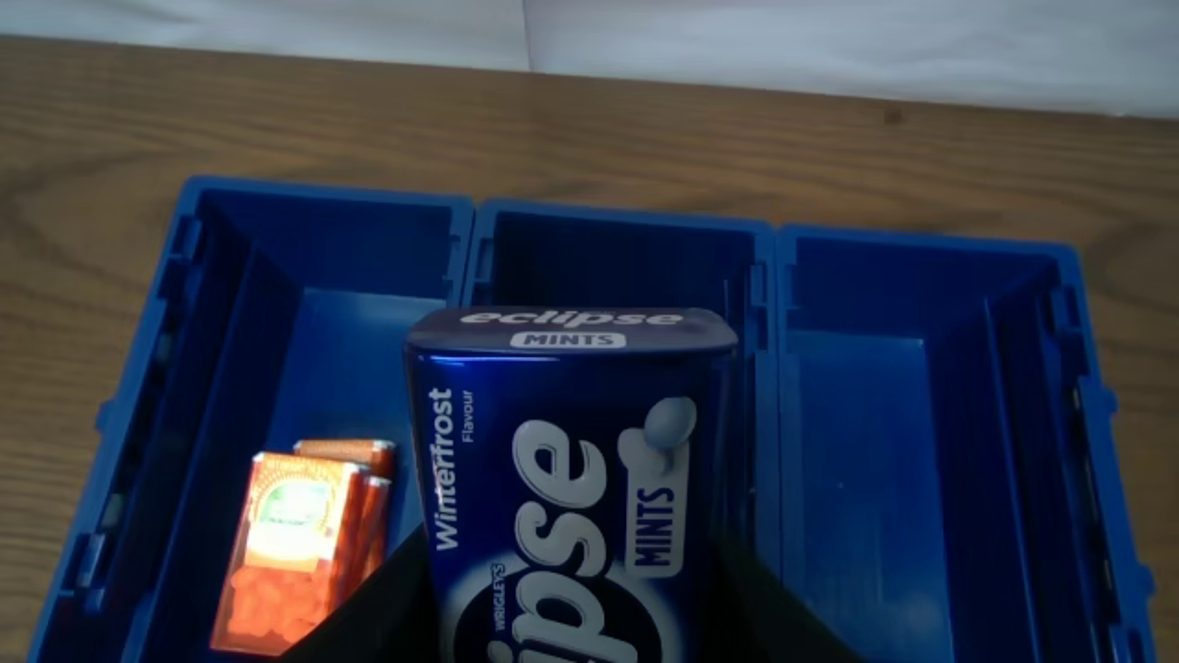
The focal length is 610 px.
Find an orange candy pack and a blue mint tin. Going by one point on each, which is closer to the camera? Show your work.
Orange candy pack: at (301, 542), depth ≈ 19.7 cm
Blue mint tin: at (560, 488), depth ≈ 6.9 cm
Comparison: 6.9 < 19.7
Answer: blue mint tin
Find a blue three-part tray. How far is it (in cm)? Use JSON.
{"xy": [468, 232], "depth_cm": 19.5}
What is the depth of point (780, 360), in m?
0.184
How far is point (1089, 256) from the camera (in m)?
0.290
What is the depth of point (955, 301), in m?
0.229
